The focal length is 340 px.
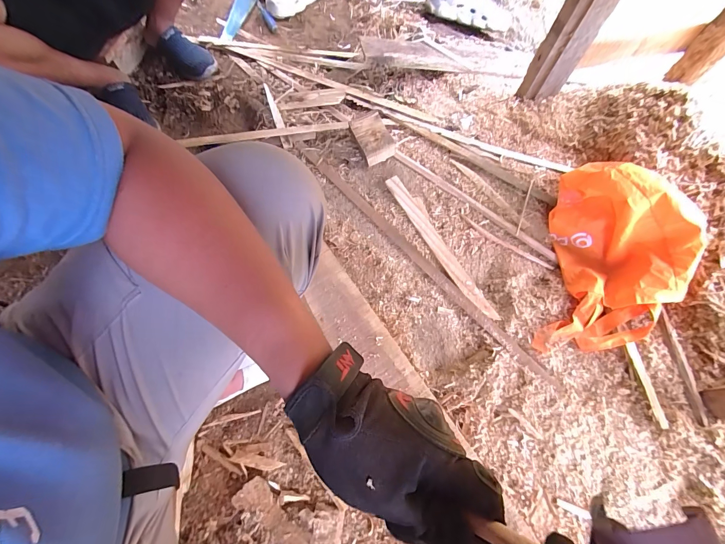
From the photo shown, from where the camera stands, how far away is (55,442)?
0.727 feet

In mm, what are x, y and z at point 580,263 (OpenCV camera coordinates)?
(515, -21, 794)

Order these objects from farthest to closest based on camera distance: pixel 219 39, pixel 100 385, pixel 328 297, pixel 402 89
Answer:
pixel 219 39, pixel 402 89, pixel 328 297, pixel 100 385

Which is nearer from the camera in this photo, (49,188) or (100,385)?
(49,188)

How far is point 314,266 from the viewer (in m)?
0.391

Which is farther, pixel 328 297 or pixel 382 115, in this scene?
pixel 382 115

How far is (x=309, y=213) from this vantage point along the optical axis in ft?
1.163

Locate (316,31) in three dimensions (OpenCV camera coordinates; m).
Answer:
(-0.153, -0.809, 1.134)

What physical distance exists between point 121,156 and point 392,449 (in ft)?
0.897

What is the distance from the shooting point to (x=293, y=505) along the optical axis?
0.578m

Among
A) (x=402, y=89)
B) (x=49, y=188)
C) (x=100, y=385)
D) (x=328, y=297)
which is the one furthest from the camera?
(x=402, y=89)

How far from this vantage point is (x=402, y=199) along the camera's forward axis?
848mm

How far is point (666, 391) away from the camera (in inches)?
25.89

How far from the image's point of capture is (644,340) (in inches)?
27.20

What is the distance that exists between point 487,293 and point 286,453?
0.540 m

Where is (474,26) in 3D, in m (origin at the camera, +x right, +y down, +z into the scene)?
(0.377, -0.824, 1.130)

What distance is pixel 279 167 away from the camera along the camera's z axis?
35.3 centimetres

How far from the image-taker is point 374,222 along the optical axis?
0.824m

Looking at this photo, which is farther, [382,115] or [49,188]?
[382,115]

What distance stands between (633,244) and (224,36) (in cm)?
130.7

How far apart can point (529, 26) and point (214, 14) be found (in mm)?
1189

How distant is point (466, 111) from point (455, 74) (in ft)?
0.469

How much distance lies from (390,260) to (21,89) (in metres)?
0.643
